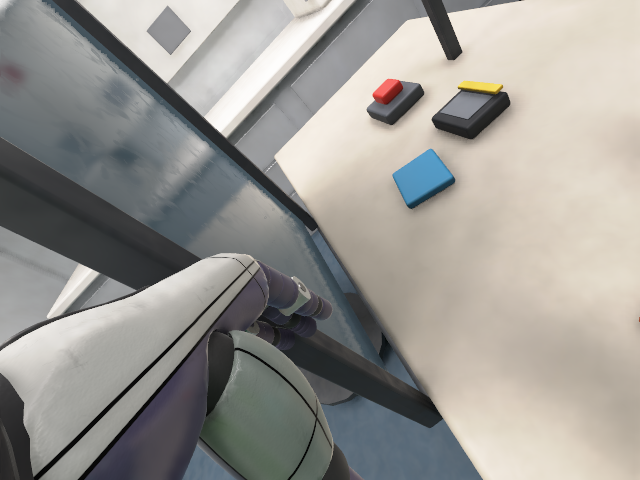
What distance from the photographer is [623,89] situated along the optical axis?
1.380 ft

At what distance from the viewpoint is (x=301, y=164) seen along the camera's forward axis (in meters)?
0.983

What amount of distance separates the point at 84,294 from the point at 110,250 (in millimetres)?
2222

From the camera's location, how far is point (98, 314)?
6.4cm

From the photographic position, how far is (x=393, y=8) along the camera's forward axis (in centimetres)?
161.9

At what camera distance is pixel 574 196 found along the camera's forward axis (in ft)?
1.254

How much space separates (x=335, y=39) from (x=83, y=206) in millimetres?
1799

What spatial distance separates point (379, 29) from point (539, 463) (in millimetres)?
1921

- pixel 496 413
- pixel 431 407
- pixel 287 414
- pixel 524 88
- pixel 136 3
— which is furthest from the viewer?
pixel 136 3

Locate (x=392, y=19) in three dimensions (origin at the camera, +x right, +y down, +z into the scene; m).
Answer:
(0.390, -1.186, 1.644)

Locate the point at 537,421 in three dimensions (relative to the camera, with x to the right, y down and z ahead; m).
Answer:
(0.205, 0.171, 0.289)

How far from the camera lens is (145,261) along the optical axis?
0.172m

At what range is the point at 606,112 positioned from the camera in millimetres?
418

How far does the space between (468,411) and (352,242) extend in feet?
1.129

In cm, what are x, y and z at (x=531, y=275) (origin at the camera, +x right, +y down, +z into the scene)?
(25.1, 4.2, 36.3)

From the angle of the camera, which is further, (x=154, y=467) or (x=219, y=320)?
(x=219, y=320)

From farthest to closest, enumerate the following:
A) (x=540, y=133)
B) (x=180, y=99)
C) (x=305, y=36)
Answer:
(x=305, y=36), (x=180, y=99), (x=540, y=133)

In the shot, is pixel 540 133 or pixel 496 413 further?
pixel 540 133

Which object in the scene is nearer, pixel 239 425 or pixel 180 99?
pixel 239 425

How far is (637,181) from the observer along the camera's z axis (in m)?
0.347

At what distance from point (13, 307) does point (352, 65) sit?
3181 millimetres

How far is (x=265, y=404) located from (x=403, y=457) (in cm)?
125.0

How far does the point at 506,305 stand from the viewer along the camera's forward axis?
0.362m
